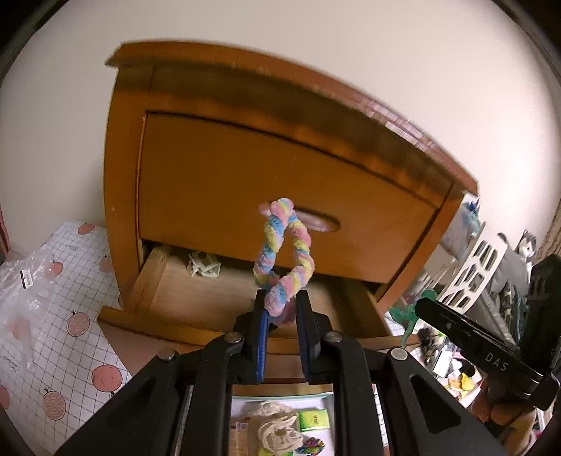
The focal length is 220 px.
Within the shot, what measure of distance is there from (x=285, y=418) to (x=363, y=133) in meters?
0.44

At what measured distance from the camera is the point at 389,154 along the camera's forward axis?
186mm

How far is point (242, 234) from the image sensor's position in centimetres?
23.8

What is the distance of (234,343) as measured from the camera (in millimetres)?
74

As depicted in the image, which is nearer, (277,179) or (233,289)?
(277,179)

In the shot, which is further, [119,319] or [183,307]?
[183,307]

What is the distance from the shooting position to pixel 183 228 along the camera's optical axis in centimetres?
22.3

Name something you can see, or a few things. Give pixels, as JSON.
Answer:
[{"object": "plastic bag", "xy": [21, 281]}]

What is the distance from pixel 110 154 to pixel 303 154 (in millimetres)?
194

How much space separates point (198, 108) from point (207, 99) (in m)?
0.01

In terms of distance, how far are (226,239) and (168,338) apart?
0.13 m

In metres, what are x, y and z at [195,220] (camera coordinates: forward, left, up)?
(0.220, 0.090, 0.019)

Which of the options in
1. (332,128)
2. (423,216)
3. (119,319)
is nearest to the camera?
(119,319)

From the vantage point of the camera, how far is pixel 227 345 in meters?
0.07

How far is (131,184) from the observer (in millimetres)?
178

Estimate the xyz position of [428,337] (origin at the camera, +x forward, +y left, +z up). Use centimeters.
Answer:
(52.7, -49.4, -32.5)

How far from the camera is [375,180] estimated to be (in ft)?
0.67

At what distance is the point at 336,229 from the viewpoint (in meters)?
0.24
